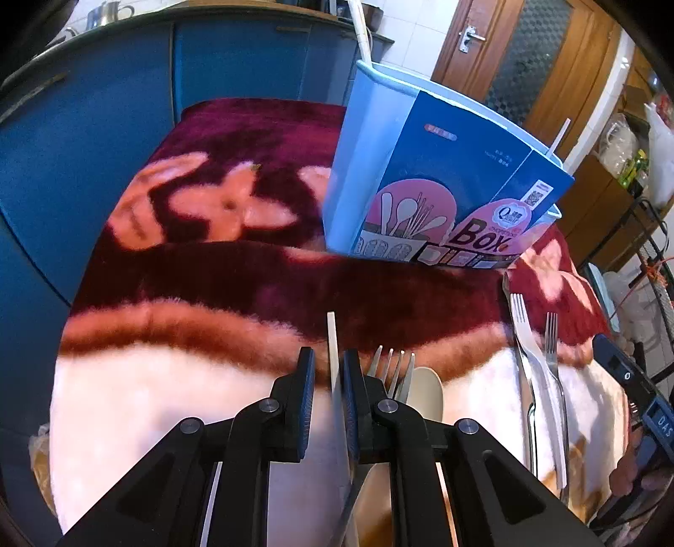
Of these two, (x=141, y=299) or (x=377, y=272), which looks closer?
(x=141, y=299)

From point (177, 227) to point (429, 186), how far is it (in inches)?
6.83

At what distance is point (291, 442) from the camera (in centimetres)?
6.5

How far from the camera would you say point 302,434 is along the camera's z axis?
0.227 feet

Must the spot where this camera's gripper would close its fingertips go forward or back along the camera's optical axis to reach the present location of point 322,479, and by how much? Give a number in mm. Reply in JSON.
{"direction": "back", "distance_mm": 37}

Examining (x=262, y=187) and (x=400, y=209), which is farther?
(x=262, y=187)

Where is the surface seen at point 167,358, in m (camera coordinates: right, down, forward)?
(-0.082, 0.035, 0.109)

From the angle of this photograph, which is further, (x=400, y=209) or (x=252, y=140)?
(x=252, y=140)

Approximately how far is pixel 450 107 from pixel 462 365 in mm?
137

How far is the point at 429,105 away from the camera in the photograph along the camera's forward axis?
0.08 m

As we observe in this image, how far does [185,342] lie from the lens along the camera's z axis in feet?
0.38

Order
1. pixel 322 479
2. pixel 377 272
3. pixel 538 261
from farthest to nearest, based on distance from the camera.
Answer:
pixel 538 261 → pixel 377 272 → pixel 322 479

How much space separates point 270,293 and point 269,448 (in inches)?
3.52

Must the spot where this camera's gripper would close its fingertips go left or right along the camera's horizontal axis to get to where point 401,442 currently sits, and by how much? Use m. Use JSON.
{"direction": "right", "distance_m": 0.019}

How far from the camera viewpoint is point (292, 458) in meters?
0.06

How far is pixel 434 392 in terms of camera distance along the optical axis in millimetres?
117

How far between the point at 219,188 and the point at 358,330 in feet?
0.51

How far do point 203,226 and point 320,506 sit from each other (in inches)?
7.55

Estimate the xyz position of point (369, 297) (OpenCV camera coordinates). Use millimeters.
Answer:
(22, 5, 151)

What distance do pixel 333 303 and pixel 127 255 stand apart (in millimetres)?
145

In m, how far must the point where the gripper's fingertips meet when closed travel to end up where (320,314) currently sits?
0.02

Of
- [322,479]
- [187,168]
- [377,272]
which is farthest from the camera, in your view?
[187,168]

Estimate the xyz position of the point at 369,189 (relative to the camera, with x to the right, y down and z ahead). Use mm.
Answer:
(20, -51, 127)

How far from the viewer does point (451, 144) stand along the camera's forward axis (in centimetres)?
9.5

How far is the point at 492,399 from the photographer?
5.01 inches

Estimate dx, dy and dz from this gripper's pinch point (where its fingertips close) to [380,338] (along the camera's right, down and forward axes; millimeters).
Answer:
(27, -8, 7)

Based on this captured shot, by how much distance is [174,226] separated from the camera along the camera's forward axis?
168 mm
